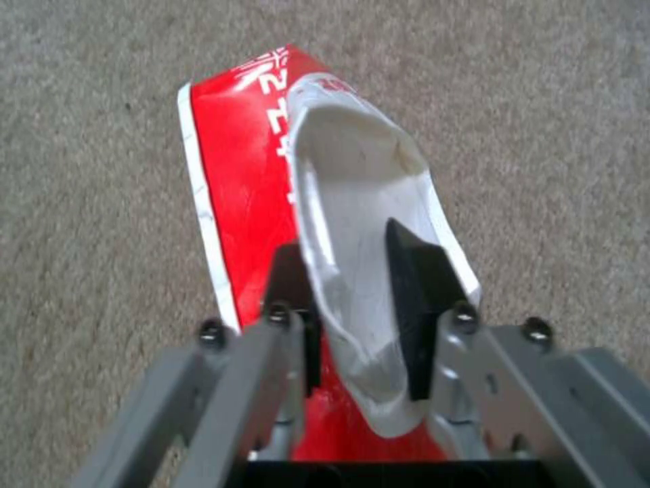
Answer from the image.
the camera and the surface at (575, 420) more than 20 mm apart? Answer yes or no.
yes
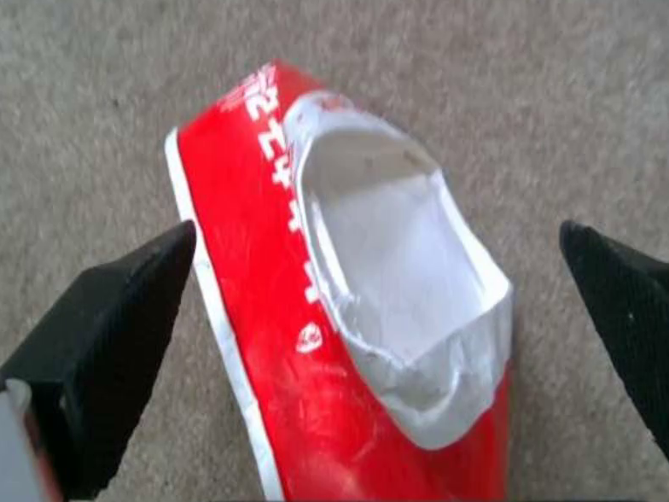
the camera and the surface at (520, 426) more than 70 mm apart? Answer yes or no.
yes
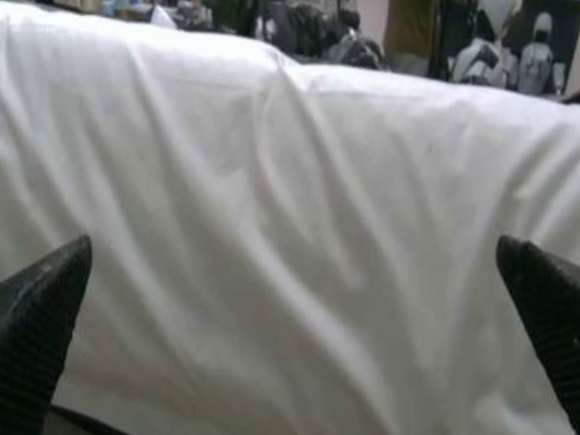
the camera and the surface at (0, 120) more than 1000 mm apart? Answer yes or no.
no
